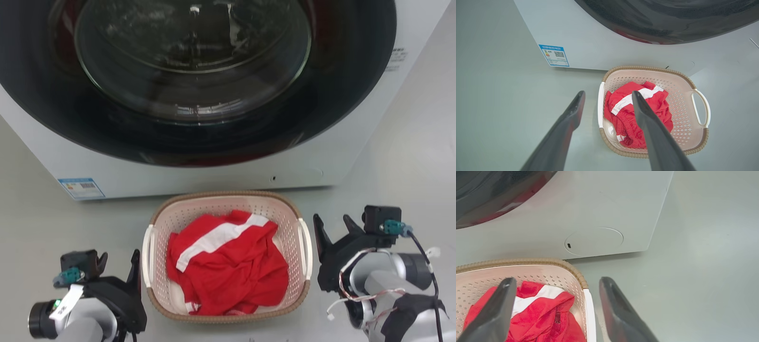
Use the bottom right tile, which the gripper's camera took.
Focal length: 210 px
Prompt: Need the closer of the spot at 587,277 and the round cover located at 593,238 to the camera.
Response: Pretty sure it's the round cover located at 593,238.

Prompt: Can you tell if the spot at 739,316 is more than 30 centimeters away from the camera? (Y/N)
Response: Y

